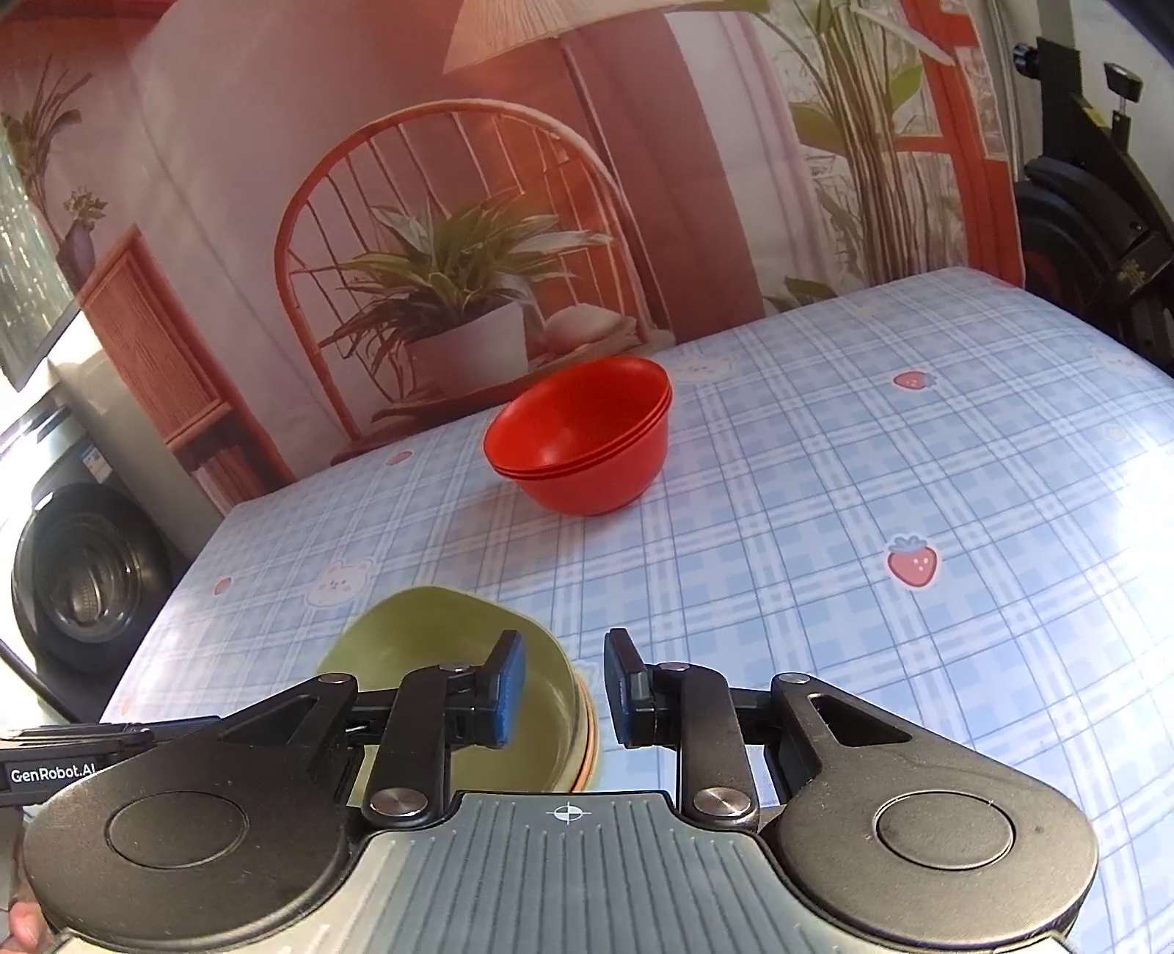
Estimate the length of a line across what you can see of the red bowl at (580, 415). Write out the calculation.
Real size ≈ 11.9 cm
Edge pixels: (486, 457), (667, 375)
Apparent size = sqrt((667 - 486)^2 + (457 - 375)^2) = 199 px
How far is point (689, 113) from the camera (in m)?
0.439
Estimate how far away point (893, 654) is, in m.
0.189
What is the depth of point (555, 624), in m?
0.282
